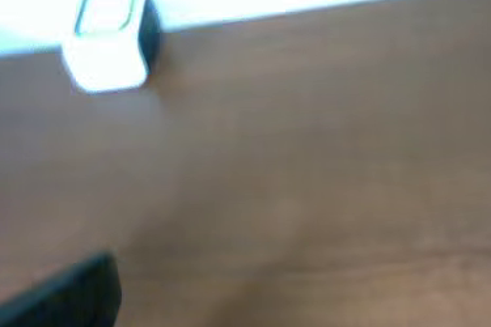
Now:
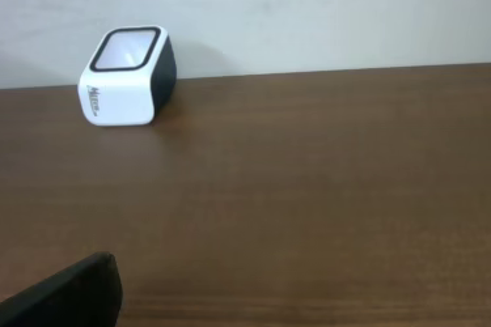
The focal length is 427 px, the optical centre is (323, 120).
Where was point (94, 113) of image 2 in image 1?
[85, 80]
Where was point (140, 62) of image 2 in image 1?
[123, 22]
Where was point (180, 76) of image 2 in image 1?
[166, 31]
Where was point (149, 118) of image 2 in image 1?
[142, 80]
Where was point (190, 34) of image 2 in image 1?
out of view
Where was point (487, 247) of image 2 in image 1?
[474, 186]
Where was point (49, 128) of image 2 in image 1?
[45, 97]
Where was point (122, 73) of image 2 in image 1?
[106, 36]
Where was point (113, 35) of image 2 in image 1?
out of view
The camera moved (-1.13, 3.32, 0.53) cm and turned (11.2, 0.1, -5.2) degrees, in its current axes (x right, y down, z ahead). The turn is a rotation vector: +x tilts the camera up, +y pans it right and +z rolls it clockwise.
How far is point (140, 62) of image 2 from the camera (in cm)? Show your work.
In image 1: (123, 22)
Lens distortion: small
Without the rotation = (123, 22) rotated by (-11.2, -0.1, 5.2) degrees = (134, 90)
Shift in y = 90 - 62 = 28 px
Pixels from centre = 90 - 120 = -30 px
Depth = (focal length · move down - pixels from centre · move ahead) / shift = (427 · 3.32 - (-30) · 0.53) / 28 = (1417.64 - (-15.9)) / 28 = 1433.54 / 28 = 51.2 cm
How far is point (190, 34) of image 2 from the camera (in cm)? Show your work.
In image 1: out of view, so can't triangulate
Depth by eye ≈ 61.0 cm
